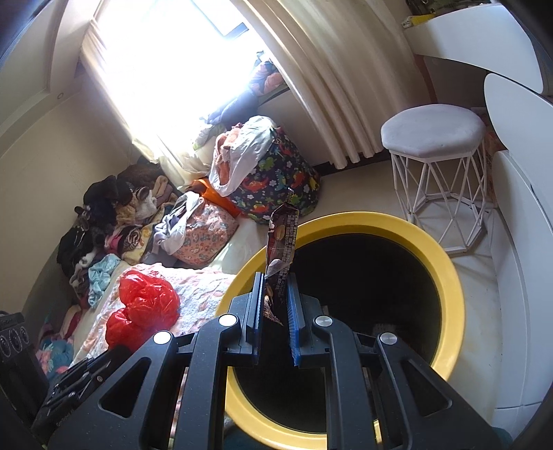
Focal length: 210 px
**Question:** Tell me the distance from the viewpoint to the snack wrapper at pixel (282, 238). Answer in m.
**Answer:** 0.12

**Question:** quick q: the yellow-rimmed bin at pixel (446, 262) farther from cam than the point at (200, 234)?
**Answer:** No

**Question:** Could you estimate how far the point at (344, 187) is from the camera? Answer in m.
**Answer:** 1.20

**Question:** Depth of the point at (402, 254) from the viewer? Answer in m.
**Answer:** 0.20

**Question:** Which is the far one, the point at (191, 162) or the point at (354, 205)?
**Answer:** point at (191, 162)

